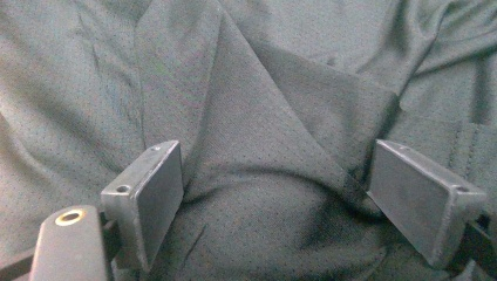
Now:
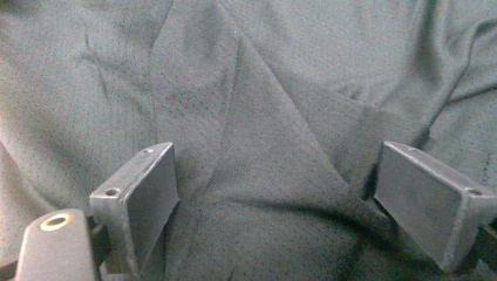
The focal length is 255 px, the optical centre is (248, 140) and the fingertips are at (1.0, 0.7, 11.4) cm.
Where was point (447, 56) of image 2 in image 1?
[417, 32]
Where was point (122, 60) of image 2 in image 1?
[110, 34]
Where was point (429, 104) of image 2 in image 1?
[399, 78]
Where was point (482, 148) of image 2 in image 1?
[449, 118]
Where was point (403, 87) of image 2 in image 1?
[375, 61]
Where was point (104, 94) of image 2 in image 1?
[96, 67]
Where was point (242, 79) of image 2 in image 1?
[222, 52]
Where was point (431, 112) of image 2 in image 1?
[401, 84]
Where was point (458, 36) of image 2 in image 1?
[430, 14]
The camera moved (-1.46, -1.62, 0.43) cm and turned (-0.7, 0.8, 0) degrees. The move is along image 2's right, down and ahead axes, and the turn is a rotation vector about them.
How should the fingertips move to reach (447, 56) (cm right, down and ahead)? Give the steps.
Same point in image 1: (417, 32)
Lens distortion: small
Corrected for the turn = (417, 32) rotated by (0.7, -0.8, 0) degrees = (413, 29)
Disparity in x = 413 - 447 = -34 px
Pixels from centre = 413 - 248 = 165 px
Depth = (focal length * move right - pixels from centre * move ahead) / disparity = (255 * (-1.46) - 165 * 0.43) / (-34) = (-372.3 - 70.95) / (-34) = -443.25 / (-34) = 13.0 cm
Right of the camera = (x - centre x) * depth / focal length = (447 - 248) * 13.0 / 255 = 10.1 cm
Down from the camera = (y - centre y) * depth / focal length = (56 - 140) * 13.0 / 255 = -4.3 cm
From the fingertips = (right, down, depth) - fingertips = (10.1, -4.3, 13.0) - (1.0, 0.7, 11.4) = (9.1, -5.0, 1.6) cm
Between the fingers? no
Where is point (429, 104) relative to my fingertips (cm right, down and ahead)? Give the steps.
Same point in image 1: (399, 78)
Lens distortion: small
Corrected for the turn = (399, 78) rotated by (0.7, -0.8, 0) degrees = (395, 75)
Disparity in x = 395 - 429 = -34 px
Pixels from centre = 395 - 248 = 147 px
Depth = (focal length * move right - pixels from centre * move ahead) / disparity = (255 * (-1.46) - 147 * 0.43) / (-34) = (-372.3 - 63.21) / (-34) = -435.51 / (-34) = 12.8 cm
Right of the camera = (x - centre x) * depth / focal length = (429 - 248) * 12.8 / 255 = 9.1 cm
Down from the camera = (y - centre y) * depth / focal length = (104 - 140) * 12.8 / 255 = -1.8 cm
From the fingertips = (right, down, depth) - fingertips = (9.1, -1.8, 12.8) - (1.0, 0.7, 11.4) = (8.1, -2.5, 1.4) cm
Between the fingers? no
